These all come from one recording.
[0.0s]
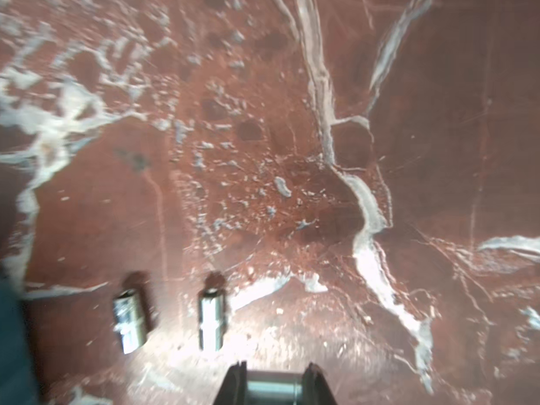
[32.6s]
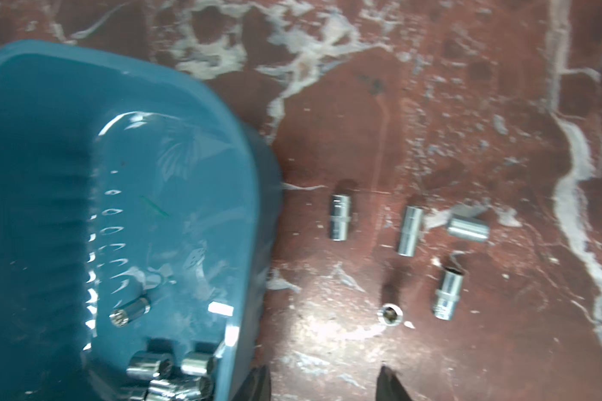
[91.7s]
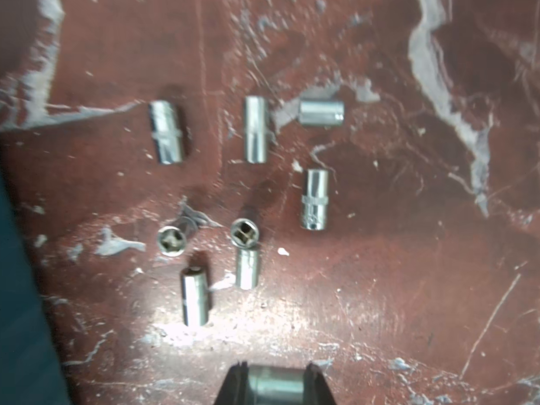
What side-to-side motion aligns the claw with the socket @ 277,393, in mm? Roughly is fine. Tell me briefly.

1 millimeter right, more or less.

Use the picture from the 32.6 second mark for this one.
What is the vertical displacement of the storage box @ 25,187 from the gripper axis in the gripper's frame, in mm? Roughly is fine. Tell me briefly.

Go 25 millimeters up.

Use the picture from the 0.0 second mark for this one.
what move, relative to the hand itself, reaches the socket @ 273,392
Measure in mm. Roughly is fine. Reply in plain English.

0 millimeters left, 1 millimeter down and 4 millimeters back in the hand's frame.

